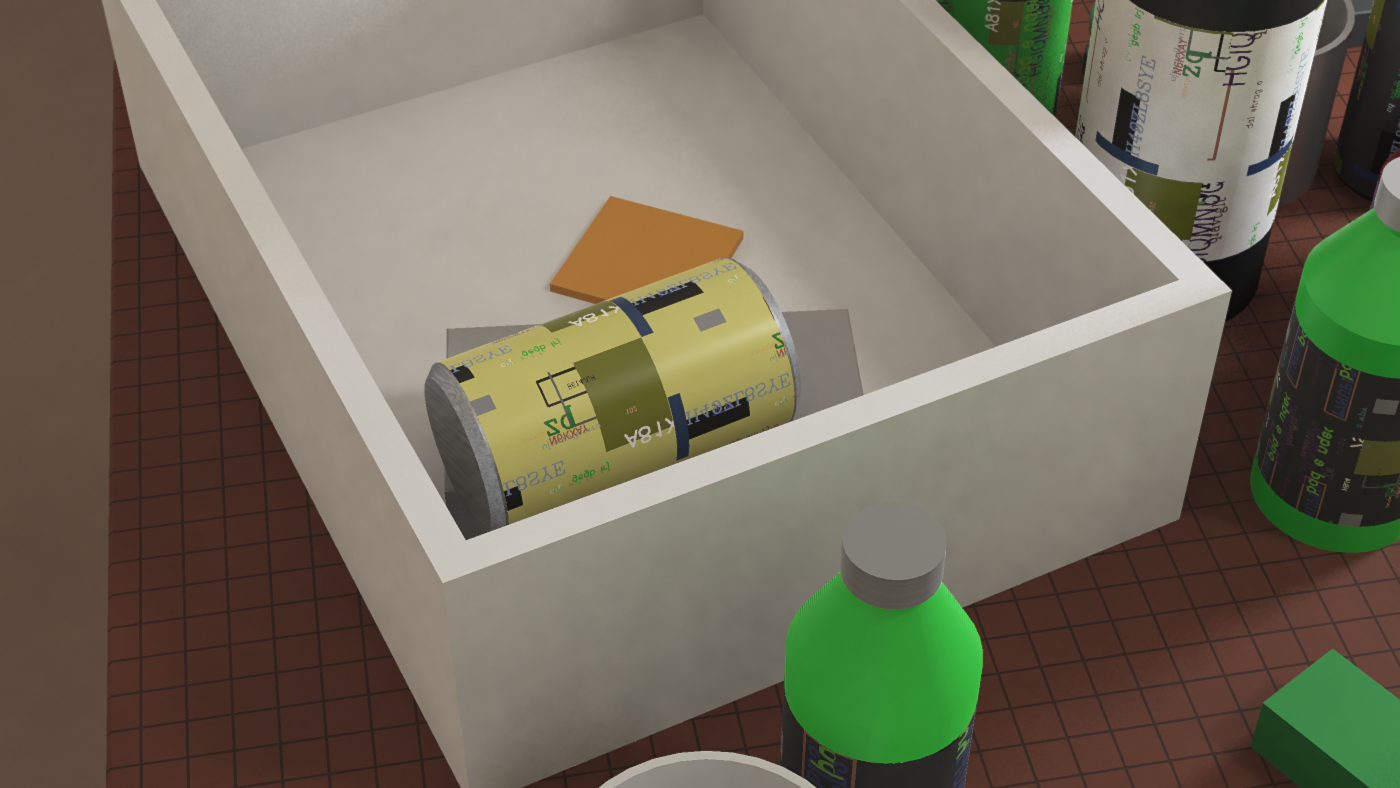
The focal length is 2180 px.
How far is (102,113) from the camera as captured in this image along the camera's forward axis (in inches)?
90.19

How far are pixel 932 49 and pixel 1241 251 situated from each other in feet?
0.510

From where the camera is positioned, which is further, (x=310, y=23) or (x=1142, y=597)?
(x=310, y=23)

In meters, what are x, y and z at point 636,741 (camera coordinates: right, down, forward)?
(-0.023, 0.124, 0.777)

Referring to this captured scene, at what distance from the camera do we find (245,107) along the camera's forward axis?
100.1 centimetres

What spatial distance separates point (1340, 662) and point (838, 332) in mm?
225

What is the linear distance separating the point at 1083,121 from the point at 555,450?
0.293 m

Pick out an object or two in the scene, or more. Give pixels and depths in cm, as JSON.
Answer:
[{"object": "can", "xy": [612, 392], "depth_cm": 74.8}, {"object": "tile", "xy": [639, 250], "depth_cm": 95.7}]

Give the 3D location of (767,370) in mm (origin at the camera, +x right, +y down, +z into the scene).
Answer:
(24, -8, 767)

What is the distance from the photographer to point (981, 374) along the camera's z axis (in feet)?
2.424

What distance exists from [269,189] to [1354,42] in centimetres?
53.3

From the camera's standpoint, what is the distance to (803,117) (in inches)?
40.26

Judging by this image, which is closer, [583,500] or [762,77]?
[583,500]

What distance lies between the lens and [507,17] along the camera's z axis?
1.038 m

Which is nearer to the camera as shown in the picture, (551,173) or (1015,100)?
(1015,100)

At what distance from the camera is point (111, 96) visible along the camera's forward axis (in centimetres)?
231.2

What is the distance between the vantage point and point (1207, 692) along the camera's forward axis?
793 mm

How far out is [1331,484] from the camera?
0.819 m
